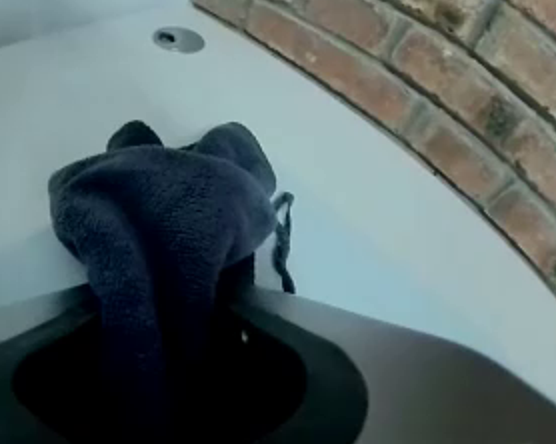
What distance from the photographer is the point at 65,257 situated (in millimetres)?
152

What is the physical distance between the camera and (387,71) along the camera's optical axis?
0.308 meters

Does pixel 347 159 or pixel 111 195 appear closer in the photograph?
pixel 111 195

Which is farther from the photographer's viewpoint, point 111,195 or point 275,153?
point 275,153

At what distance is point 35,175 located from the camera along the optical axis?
16.1cm

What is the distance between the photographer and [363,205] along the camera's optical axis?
27.7cm

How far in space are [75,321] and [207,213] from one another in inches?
2.02

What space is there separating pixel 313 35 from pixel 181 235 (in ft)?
1.063

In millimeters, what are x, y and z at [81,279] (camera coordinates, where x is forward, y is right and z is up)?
(152, -108, -39)

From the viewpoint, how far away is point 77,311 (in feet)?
0.249

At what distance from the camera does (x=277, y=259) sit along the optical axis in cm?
21.6

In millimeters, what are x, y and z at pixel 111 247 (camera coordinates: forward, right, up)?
(84, -49, -10)

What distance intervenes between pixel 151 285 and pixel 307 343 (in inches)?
1.82

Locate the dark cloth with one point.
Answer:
(165,207)

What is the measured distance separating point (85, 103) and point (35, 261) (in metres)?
0.147

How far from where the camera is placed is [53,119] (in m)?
0.186

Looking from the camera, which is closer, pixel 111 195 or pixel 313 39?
pixel 111 195

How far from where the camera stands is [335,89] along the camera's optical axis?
35.0cm
